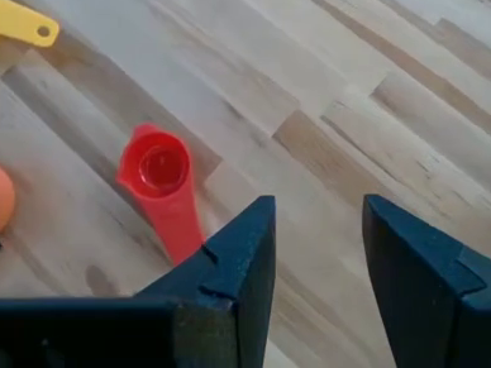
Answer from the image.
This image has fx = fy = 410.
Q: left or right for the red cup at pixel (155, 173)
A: left
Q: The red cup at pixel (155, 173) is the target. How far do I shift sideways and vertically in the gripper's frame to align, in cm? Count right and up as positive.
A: -13, -10
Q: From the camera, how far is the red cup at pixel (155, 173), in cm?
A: 37
